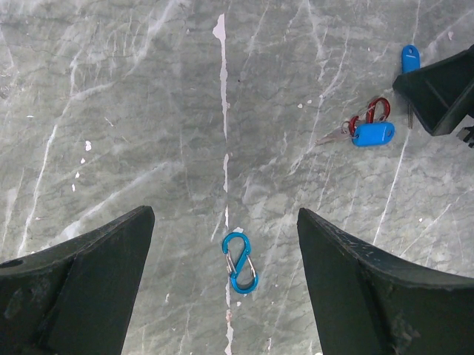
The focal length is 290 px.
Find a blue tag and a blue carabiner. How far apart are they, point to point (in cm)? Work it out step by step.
Blue tag: pixel (379, 133), depth: about 27.1 cm
Blue carabiner: pixel (235, 269), depth: about 23.4 cm
Difference across the image: about 17.8 cm
Depth difference = 27.1 - 23.4 = 3.7 cm
Total distance = sqrt(difference across the image^2 + depth difference^2) = sqrt(17.8^2 + 3.7^2) = 18.2 cm
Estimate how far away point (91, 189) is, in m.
0.203
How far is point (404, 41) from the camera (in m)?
0.293
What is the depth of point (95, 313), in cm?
9.1
